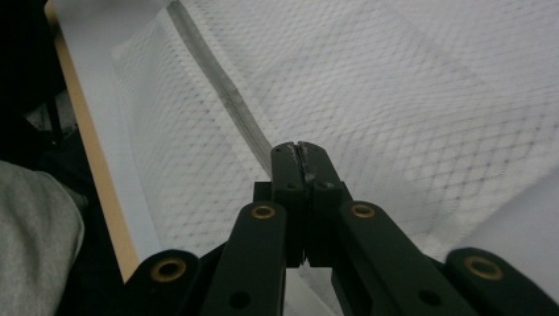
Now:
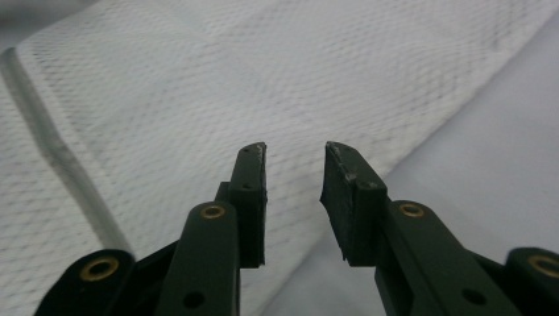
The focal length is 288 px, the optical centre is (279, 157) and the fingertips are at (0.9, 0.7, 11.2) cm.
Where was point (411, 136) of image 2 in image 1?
out of view
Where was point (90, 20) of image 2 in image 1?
out of view
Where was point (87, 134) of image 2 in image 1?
[252, 81]
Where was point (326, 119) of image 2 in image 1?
[500, 80]
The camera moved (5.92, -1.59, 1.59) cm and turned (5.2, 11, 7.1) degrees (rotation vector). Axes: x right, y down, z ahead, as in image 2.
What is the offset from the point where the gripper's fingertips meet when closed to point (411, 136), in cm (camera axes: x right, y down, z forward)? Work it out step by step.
Same point in image 1: out of view, so can't triangulate
Estimated depth ≈ 15.2 cm
Right of the camera = (x - centre x) × depth / focal length = (411 - 279) × 15.2 / 288 = 7.0 cm
Down from the camera = (y - centre y) × depth / focal length = (136 - 157) × 15.2 / 288 = -1.1 cm
Offset = (right, down, depth) - fingertips = (7.0, -1.1, 15.2) - (0.9, 0.7, 11.2) = (6.1, -1.8, 4.0) cm
Between the fingers? no
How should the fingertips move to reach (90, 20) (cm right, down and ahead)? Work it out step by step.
Same point in image 1: out of view, so can't triangulate
Estimated depth ≈ 25.4 cm
Right of the camera ≈ -16.9 cm
Down from the camera ≈ -12.3 cm
Offset = (right, down, depth) - fingertips = (-16.9, -12.3, 25.4) - (0.9, 0.7, 11.2) = (-17.8, -13.0, 14.2) cm
Between the fingers? no
